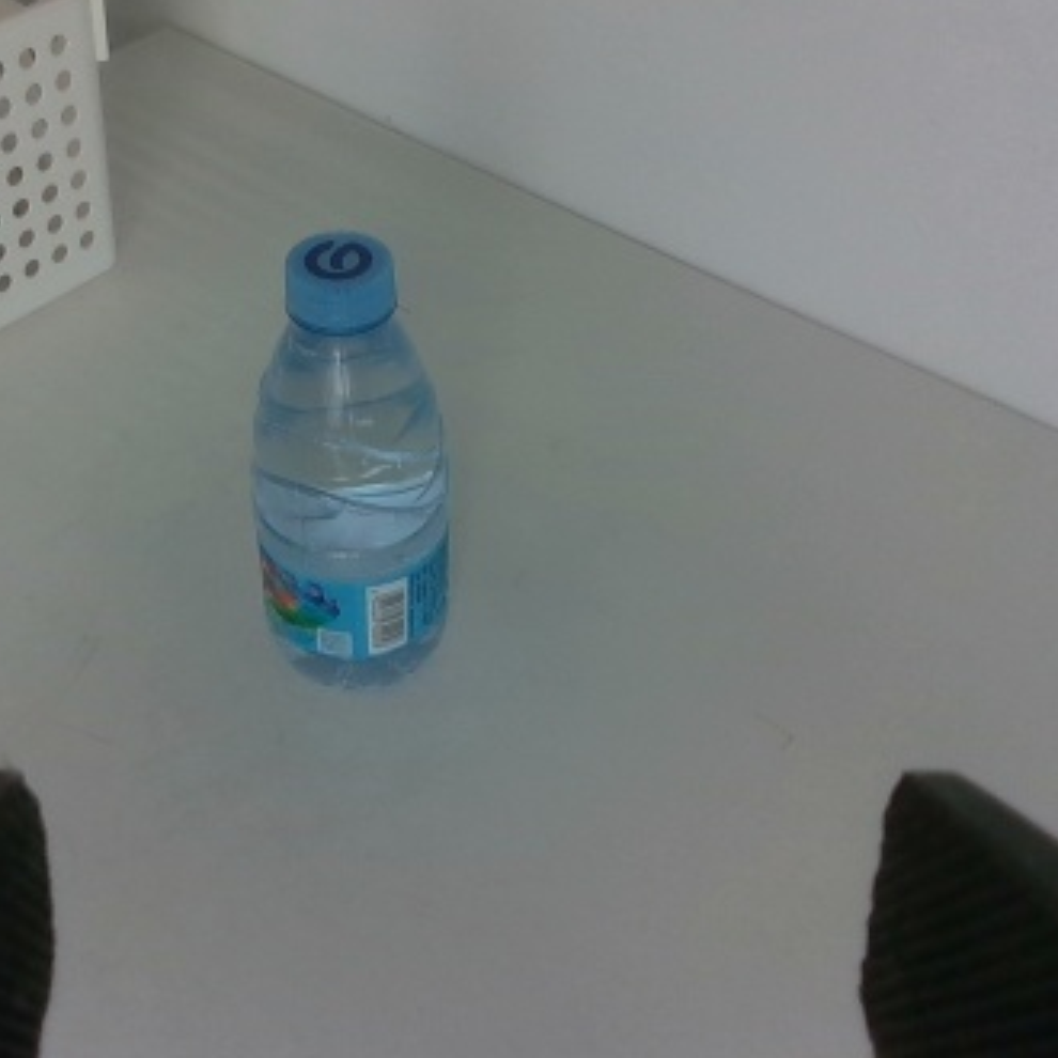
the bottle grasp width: 2.4 inches
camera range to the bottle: 17.2 inches
